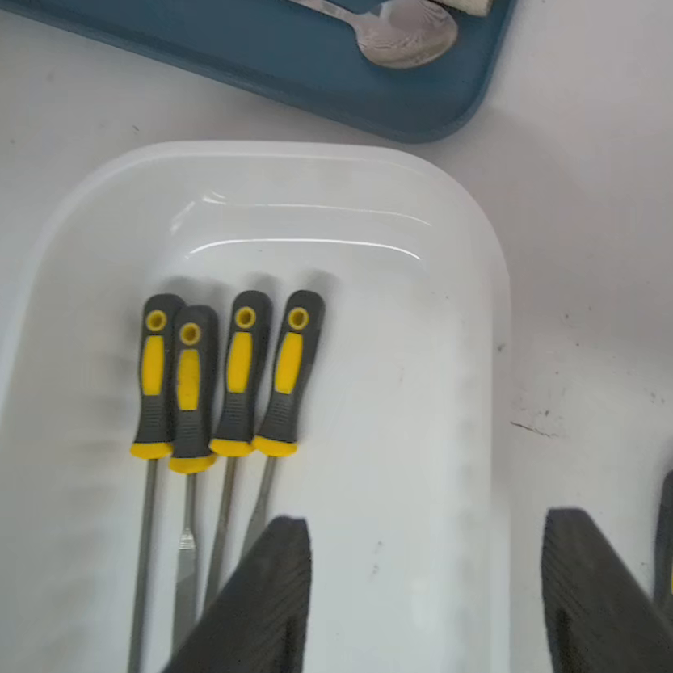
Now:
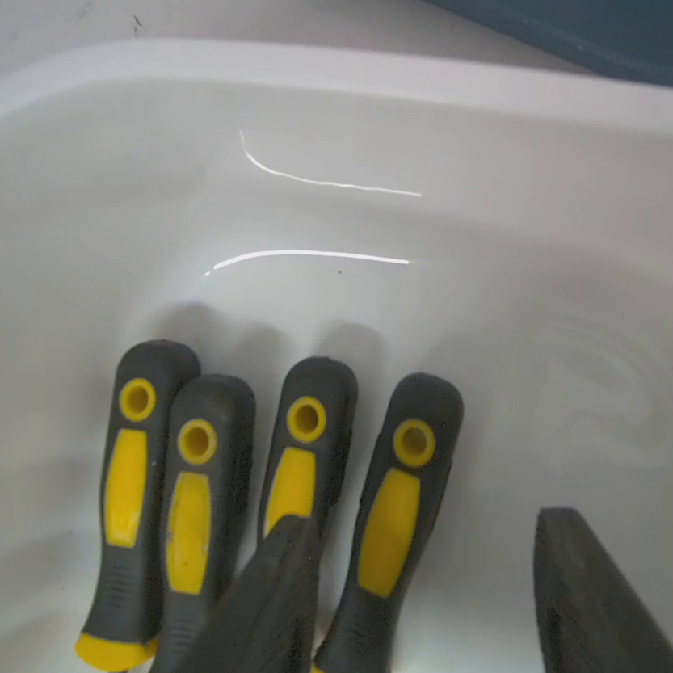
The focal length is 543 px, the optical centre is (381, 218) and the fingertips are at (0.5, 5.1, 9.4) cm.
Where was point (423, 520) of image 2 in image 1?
[306, 355]
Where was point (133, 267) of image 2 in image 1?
[148, 258]
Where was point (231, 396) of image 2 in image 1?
[206, 311]
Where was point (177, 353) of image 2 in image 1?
[173, 298]
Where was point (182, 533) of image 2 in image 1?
[184, 380]
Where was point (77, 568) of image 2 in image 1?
[117, 415]
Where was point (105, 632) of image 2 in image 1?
[146, 439]
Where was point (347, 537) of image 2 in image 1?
[269, 372]
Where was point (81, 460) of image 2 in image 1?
[126, 360]
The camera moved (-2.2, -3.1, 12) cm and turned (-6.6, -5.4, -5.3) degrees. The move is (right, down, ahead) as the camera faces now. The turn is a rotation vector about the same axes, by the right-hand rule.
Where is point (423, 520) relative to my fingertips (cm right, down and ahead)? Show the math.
Same point in image 1: (306, 355)
Lens distortion: small
With the camera's turn undone = (306, 355) rotated by (6.6, 5.4, 5.3) degrees = (350, 284)
Disparity in y = 284 - 520 = -236 px
Pixels from centre = 284 - 218 = 66 px
Depth = (focal length × move down - pixels from centre × move ahead) / disparity = (543 × (-3.1) - 66 × 12) / (-236) = (-1683.3 - 792) / (-236) = -2475.3 / (-236) = 10.5 cm
Right of the camera ≈ 0.8 cm
Down from the camera ≈ 5.4 cm
From the fingertips = (right, down, depth) - fingertips = (0.8, 5.4, 10.5) - (0.5, 5.1, 9.4) = (0.3, 0.3, 1.1) cm
Would the fingertips close on that exact spot? maybe
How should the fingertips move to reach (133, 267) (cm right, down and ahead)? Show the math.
Same point in image 1: (148, 258)
Lens distortion: small
With the camera's turn undone = (148, 258) rotated by (6.6, 5.4, 5.3) degrees = (207, 176)
Disparity in y = 176 - 267 = -91 px
Pixels from centre = 176 - 218 = -42 px
Depth = (focal length × move down - pixels from centre × move ahead) / disparity = (543 × (-3.1) - (-42) × 12) / (-91) = (-1683.3 - (-504)) / (-91) = -1179.3 / (-91) = 13.0 cm
Right of the camera = (x - centre x) × depth / focal length = (133 - 381) × 13.0 / 543 = -5.9 cm
Down from the camera = (y - centre y) × depth / focal length = (267 - 218) × 13.0 / 543 = 1.2 cm
From the fingertips = (right, down, depth) - fingertips = (-5.9, 1.2, 13.0) - (0.5, 5.1, 9.4) = (-6.4, -3.9, 3.6) cm
Would the fingertips close on that exact spot? no
